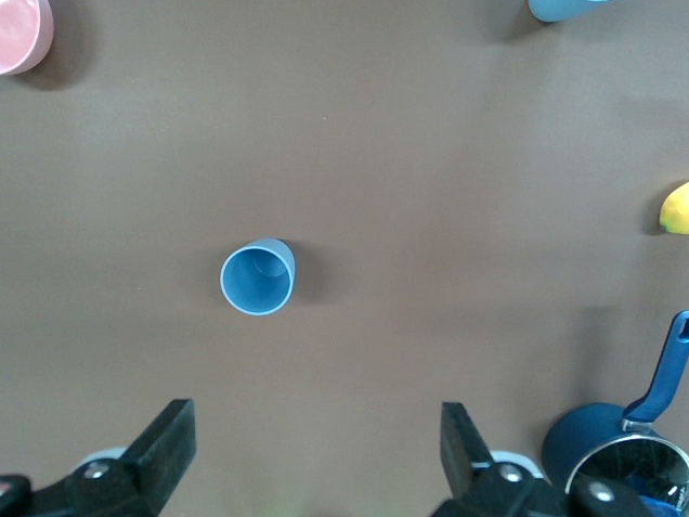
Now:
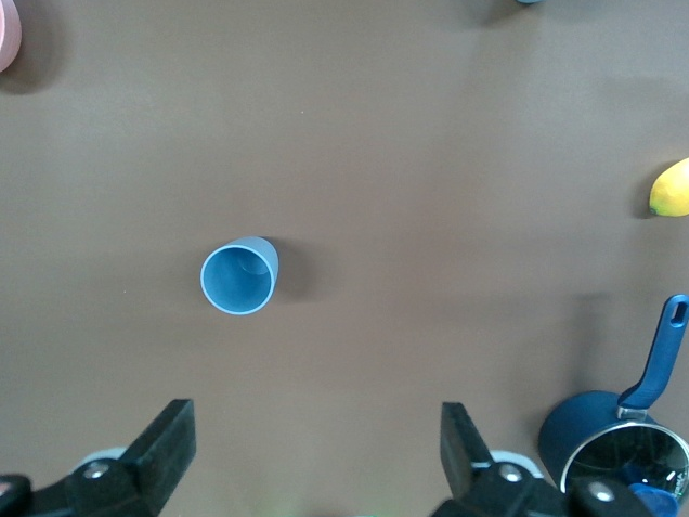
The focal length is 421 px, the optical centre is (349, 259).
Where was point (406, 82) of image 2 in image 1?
[427, 94]
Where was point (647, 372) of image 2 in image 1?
[653, 386]
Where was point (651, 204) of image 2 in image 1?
[661, 221]
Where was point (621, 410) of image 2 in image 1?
[626, 422]
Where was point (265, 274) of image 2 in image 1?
[281, 276]
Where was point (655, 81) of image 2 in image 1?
[669, 102]
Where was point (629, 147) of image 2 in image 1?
[642, 165]
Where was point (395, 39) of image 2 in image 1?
[419, 51]
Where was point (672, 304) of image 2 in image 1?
[680, 319]
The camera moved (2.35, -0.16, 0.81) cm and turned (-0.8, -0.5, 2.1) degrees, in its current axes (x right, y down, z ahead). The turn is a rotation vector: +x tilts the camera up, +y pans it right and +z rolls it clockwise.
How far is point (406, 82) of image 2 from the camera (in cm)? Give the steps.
Same point in image 1: (427, 94)
Lens distortion: small
With the camera's turn undone = (427, 94) rotated by (0.8, 0.5, -2.1) degrees = (425, 84)
Shift in x = 425 - 406 = 19 px
Pixels from centre = 425 - 349 = 76 px
Depth = (focal length × move right - pixels from centre × move ahead) / shift = (421 × 2.35 - 76 × 0.81) / 19 = (989.35 - 61.56) / 19 = 927.79 / 19 = 48.8 cm
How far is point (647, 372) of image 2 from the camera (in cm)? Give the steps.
Same point in image 1: (653, 386)
Lens distortion: small
With the camera's turn undone = (653, 386) rotated by (0.8, 0.5, -2.1) degrees = (662, 369)
Shift in x = 662 - 647 = 15 px
Pixels from centre = 662 - 349 = 313 px
Depth = (focal length × move right - pixels from centre × move ahead) / shift = (421 × 2.35 - 313 × 0.81) / 15 = (989.35 - 253.53) / 15 = 735.82 / 15 = 49.1 cm
